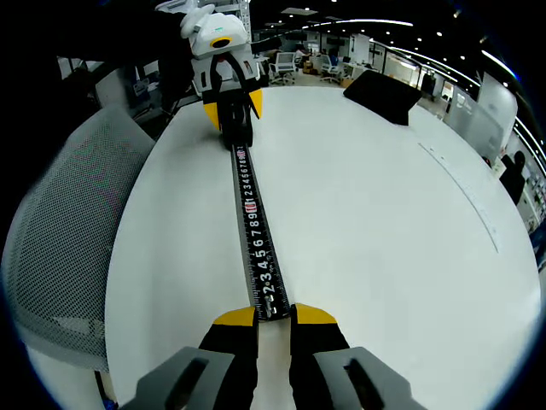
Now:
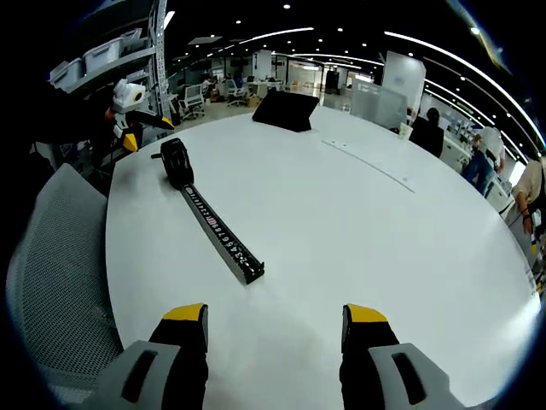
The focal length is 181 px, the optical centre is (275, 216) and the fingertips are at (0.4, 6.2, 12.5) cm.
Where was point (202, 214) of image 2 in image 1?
[242, 193]
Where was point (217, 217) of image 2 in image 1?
[261, 203]
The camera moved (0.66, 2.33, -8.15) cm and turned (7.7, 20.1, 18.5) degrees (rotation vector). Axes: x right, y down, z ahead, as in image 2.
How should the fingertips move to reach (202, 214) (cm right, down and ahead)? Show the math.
Same point in image 1: (242, 193)
Lens distortion: too large to triangulate
Depth ~ 24.8 cm
Right of the camera ~ -10.5 cm
Down from the camera ~ -0.2 cm
Offset = (right, down, depth) - fingertips = (-10.5, -0.2, 24.8) - (0.4, 6.2, 12.5) = (-10.9, -6.4, 12.3) cm
Between the fingers? no
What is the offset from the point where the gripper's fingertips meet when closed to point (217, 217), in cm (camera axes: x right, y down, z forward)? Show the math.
Same point in image 1: (261, 203)
Lens distortion: small
With the camera's turn undone = (261, 203) rotated by (-7.7, -20.1, -18.5) degrees = (194, 244)
Shift in y = 244 - 217 = 27 px
Pixels from centre = 244 - 216 = 28 px
Depth = (focal length * move down - pixels from centre * move ahead) / shift = (181 * 2.33 - 28 * (-8.15)) / 27 = (421.73 - (-228.2)) / 27 = 649.93 / 27 = 24.1 cm
Right of the camera ~ -7.9 cm
Down from the camera ~ 0.2 cm
Offset = (right, down, depth) - fingertips = (-7.9, 0.2, 24.1) - (0.4, 6.2, 12.5) = (-8.3, -6.0, 11.6) cm
Between the fingers? no
